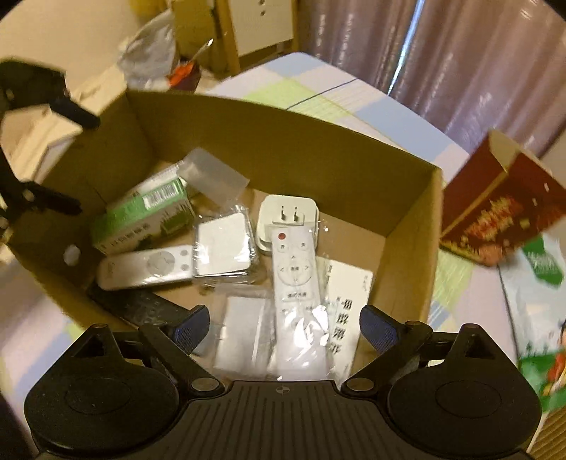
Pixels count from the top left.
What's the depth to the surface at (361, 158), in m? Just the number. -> 0.205
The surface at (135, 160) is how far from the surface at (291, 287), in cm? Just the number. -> 25.4
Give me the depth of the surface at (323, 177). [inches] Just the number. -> 9.6
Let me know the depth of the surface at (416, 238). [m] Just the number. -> 0.180
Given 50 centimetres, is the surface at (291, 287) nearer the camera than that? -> Yes
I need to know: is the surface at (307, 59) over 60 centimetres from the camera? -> No
